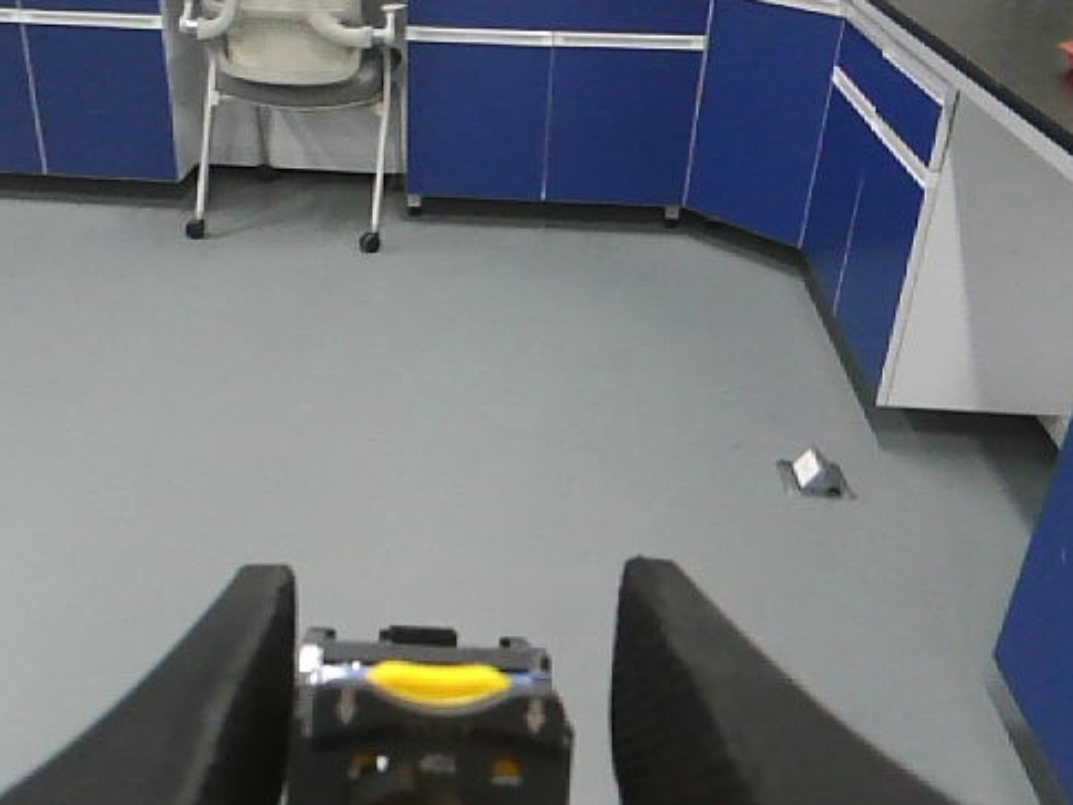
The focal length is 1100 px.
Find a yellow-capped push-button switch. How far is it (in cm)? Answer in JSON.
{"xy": [424, 684], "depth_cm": 11.0}
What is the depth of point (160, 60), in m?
3.02
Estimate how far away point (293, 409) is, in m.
2.19
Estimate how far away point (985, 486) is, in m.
2.01
